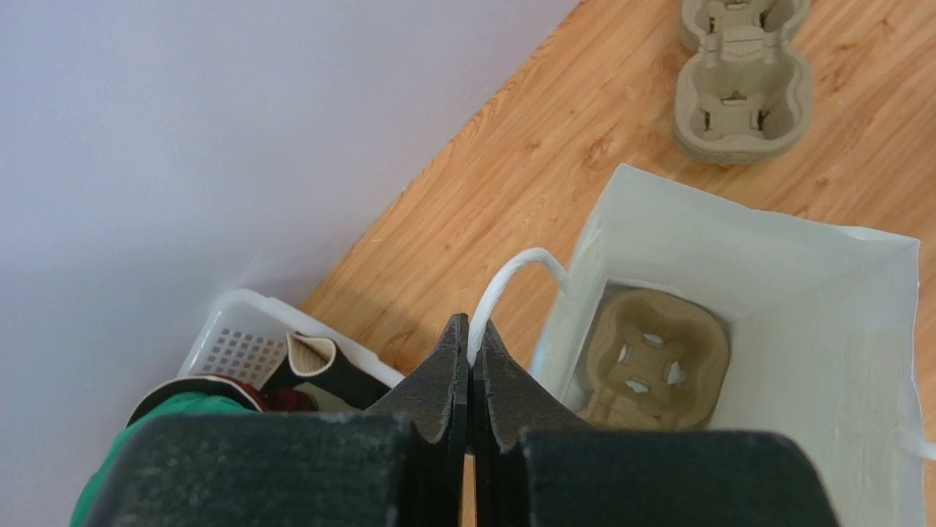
1. Compared with the jaws, is the green garment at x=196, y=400 on the left or the right?
[a] right
[b] left
b
2. How much approach distance remains between the fingertips and the green garment?
[a] 0.283 m
[b] 0.493 m
[c] 0.163 m
[d] 0.093 m
d
